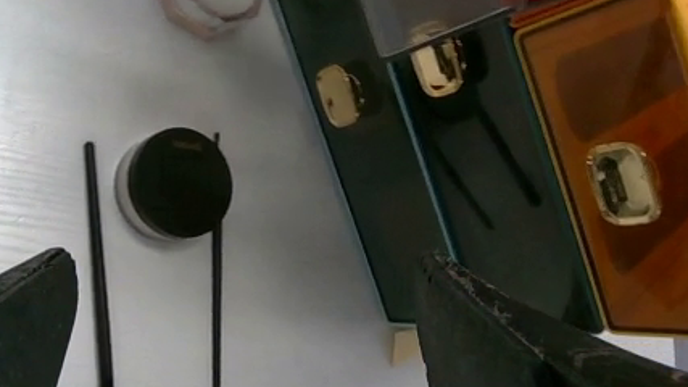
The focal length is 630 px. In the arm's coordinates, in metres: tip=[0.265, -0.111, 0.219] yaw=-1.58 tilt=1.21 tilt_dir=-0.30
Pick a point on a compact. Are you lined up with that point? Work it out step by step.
Compact: at (174, 187)
Going straight down, the gripper lands at: (2, 302)
Error right in the image ≈ 0.077 m
Error up in the image ≈ 0.064 m
Image right, in the arm's axes = (cos(yaw), sin(yaw)) = (cos(-1.58), sin(-1.58)) = (-0.009, -1.000)
Image up, in the arm's axes = (-sin(yaw), cos(yaw)) = (1.000, -0.009)
Move = error right × image right + error up × image up = 0.077 × (-0.009, -1.000) + 0.064 × (1.000, -0.009) = (0.063, -0.078) m
New position = tip + move = (0.265, -0.111) + (0.063, -0.078) = (0.328, -0.189) m
Length of the move = √(0.063² + (-0.078)²) = 0.100 m
Lined up (within 0.02 m)? 0.100 ≥ 0.02, so no
